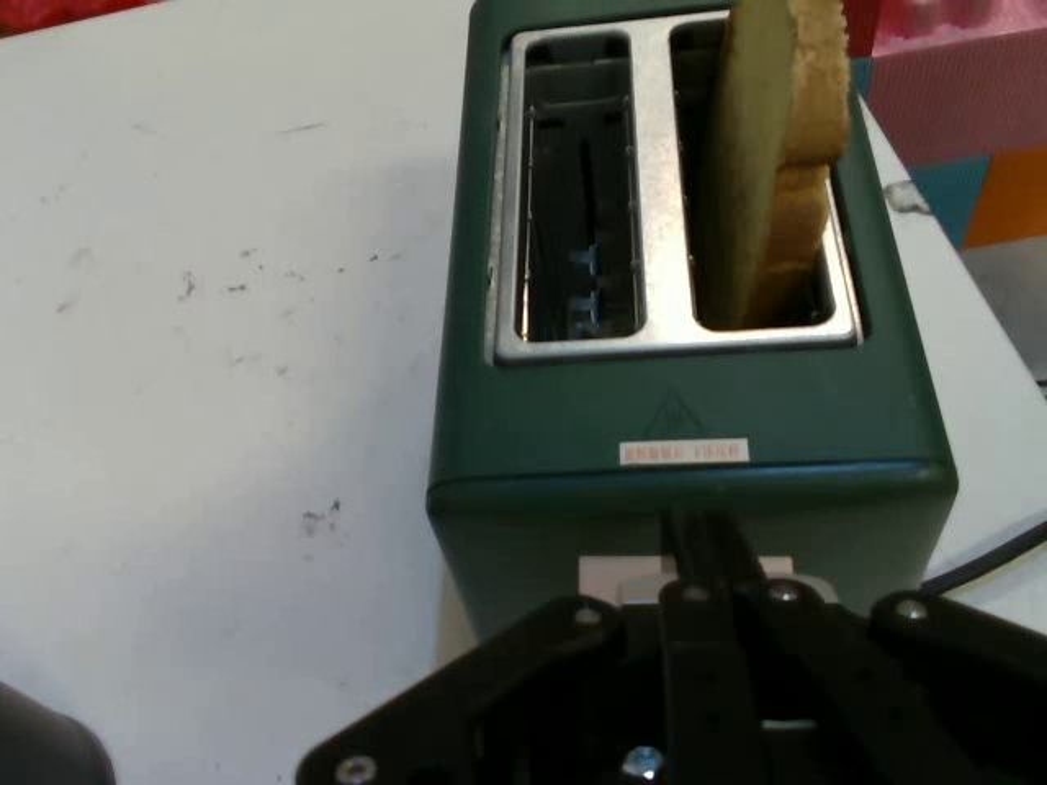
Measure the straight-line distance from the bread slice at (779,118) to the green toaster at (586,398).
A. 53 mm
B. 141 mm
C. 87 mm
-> C.
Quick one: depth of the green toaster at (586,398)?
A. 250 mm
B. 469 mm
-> A.
